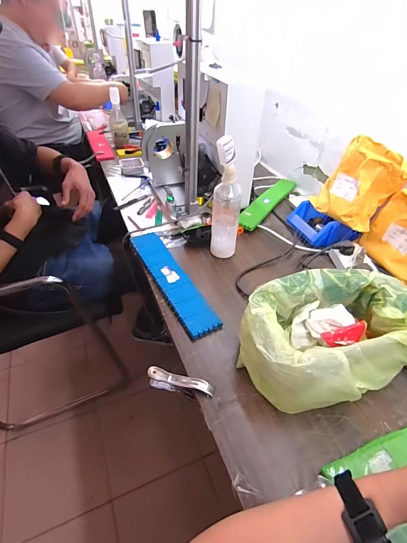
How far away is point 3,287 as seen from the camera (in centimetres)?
69.9

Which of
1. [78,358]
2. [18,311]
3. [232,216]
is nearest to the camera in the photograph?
[232,216]

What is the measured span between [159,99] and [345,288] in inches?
47.25

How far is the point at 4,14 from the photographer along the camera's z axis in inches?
41.67

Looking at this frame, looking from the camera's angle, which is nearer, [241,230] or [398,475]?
[398,475]

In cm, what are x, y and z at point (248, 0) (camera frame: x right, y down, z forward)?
(17.4, -105.3, 116.4)

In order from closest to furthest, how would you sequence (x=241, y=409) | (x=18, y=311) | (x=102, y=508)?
1. (x=241, y=409)
2. (x=18, y=311)
3. (x=102, y=508)

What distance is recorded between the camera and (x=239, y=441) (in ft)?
1.432

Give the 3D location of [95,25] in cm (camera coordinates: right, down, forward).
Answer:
(-65.1, -148.1, 180.4)

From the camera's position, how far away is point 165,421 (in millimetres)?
1088

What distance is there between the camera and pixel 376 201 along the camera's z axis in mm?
699

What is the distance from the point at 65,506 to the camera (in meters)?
0.916

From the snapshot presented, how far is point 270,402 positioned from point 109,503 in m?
0.791

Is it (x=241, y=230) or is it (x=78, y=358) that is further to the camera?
(x=78, y=358)

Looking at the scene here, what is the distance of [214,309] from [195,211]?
0.322 metres

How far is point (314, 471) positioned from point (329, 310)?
25.4 cm

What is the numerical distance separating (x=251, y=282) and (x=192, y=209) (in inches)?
10.99

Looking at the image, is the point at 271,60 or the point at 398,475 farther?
the point at 271,60

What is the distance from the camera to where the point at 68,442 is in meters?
1.016

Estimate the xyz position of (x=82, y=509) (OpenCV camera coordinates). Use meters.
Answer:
(-0.370, 0.729, 0.919)

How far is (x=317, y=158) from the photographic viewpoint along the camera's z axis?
2.929 feet

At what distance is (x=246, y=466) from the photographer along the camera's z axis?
1.353 ft

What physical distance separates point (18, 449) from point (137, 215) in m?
0.900
